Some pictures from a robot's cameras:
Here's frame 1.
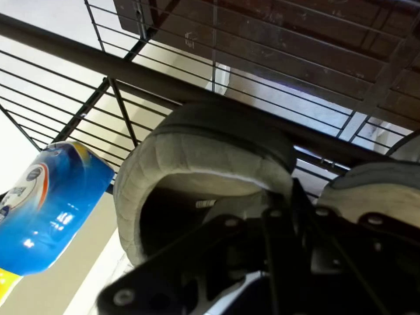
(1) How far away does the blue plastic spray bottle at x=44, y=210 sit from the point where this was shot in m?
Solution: 0.340m
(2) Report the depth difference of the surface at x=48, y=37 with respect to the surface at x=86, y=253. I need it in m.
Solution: -1.025m
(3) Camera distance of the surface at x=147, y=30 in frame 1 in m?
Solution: 0.654m
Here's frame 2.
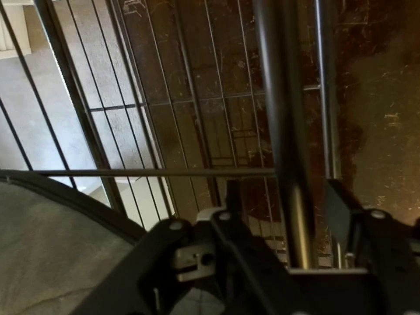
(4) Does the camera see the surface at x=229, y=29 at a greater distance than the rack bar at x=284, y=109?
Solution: Yes
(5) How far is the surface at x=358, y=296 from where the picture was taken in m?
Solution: 0.084m
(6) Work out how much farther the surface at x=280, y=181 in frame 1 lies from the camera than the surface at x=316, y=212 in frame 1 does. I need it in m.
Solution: 0.025m
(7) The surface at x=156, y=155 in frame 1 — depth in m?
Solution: 0.155m
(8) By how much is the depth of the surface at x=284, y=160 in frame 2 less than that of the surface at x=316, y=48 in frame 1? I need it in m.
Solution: 0.399m
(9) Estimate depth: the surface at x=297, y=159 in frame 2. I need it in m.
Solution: 0.124m
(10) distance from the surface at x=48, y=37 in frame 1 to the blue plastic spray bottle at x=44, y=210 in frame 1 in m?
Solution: 0.192m
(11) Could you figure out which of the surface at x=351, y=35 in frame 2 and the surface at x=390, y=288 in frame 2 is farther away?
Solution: The surface at x=351, y=35 in frame 2
